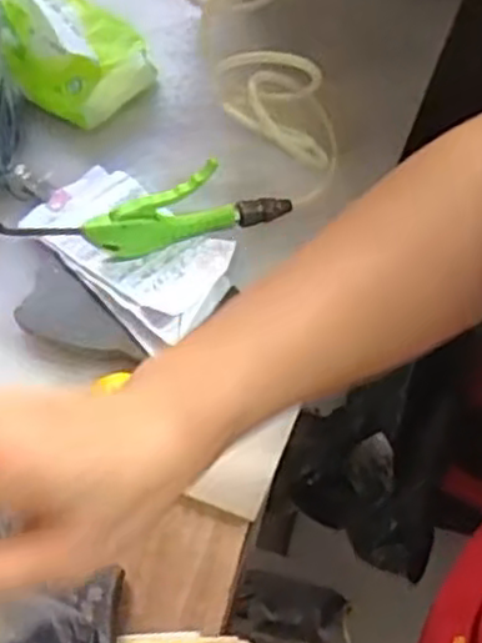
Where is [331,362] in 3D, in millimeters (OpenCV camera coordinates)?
(38, 17, 366)

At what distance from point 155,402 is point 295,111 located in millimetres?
507

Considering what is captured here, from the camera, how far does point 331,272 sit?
14.66 inches

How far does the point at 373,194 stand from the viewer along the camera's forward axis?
396 millimetres

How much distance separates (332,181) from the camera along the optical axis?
770 mm

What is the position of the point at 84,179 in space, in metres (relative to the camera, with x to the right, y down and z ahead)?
(-0.139, -0.127, 0.779)

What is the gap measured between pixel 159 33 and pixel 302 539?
2.059 ft

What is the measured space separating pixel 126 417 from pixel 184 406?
0.023m

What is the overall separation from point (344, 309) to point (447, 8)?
61.8 centimetres

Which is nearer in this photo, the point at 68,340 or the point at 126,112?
the point at 68,340

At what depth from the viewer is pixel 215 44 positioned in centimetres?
82.8

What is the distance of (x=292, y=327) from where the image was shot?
0.361 meters

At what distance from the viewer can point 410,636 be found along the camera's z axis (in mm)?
1065

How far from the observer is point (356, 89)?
818 mm

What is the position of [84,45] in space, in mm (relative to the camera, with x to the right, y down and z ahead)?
(-145, -257, 816)

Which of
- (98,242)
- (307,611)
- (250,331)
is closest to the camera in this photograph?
(250,331)

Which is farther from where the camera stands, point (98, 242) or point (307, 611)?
point (307, 611)

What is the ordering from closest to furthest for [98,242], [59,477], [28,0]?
[59,477] → [98,242] → [28,0]

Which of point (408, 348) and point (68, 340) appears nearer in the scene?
point (408, 348)

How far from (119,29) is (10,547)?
0.631 m

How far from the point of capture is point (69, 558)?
30.5cm

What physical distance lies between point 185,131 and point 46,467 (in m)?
0.549

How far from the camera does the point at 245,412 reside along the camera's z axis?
1.138 ft
